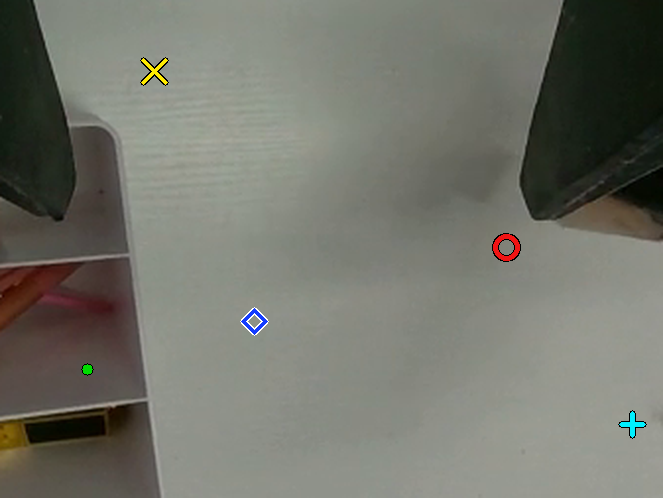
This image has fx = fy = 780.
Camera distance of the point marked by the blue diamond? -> The camera sees the point marked by the blue diamond at a depth of 40.9 cm.
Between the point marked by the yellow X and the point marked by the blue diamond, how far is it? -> Between the point marked by the blue diamond and the point marked by the yellow X, the distance is 13.5 cm.
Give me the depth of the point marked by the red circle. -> Relative to the camera, the point marked by the red circle sits at a depth of 45.1 cm.
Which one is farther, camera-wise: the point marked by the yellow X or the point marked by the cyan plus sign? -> Looking at the point marked by the yellow X and the point marked by the cyan plus sign, the one further back is the point marked by the cyan plus sign.
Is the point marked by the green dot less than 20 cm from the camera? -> Nope.
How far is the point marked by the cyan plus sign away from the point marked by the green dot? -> The estimated distance from the point marked by the green dot to the point marked by the cyan plus sign is 37.4 cm.
